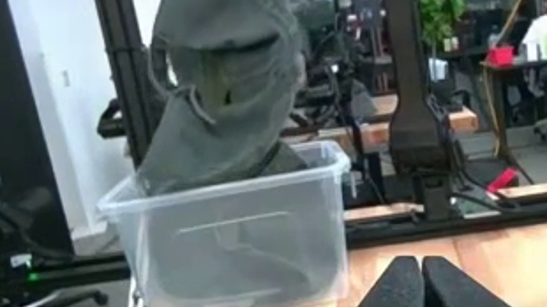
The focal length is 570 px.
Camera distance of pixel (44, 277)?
Roughly 33.9in.
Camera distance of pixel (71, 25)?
Roughly 160.0in.
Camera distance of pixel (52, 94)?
Roughly 152.8in.
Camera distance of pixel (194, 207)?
Roughly 22.1in.
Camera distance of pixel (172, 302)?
Roughly 23.7in.
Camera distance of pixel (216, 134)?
Roughly 23.9in.
